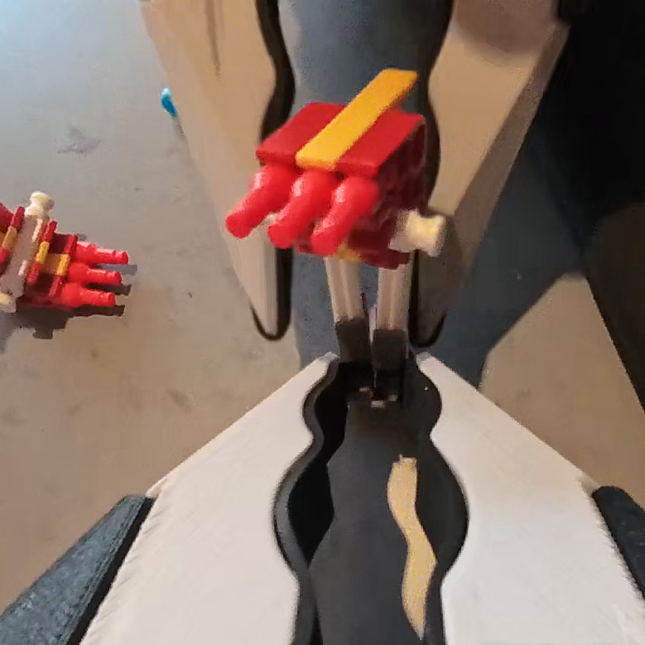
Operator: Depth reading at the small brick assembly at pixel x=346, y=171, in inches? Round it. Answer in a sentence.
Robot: From the look of it, the small brick assembly at pixel x=346, y=171 is 4 in from the camera.
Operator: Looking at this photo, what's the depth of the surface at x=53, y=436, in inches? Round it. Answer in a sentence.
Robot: Seen from the camera, the surface at x=53, y=436 lies at a depth of 7 in.
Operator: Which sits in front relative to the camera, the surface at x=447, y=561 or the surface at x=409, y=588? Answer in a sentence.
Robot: Of the surface at x=447, y=561 and the surface at x=409, y=588, the one in front from the camera's view is the surface at x=447, y=561.
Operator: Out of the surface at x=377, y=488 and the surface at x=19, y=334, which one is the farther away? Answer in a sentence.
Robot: When the surface at x=377, y=488 and the surface at x=19, y=334 are compared by camera distance, the farther is the surface at x=19, y=334.
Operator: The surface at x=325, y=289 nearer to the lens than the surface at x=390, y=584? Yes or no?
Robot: No
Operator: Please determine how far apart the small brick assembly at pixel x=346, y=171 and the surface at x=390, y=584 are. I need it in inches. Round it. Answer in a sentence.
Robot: In the real scene, the small brick assembly at pixel x=346, y=171 and the surface at x=390, y=584 are separated by 4 in, point to point.
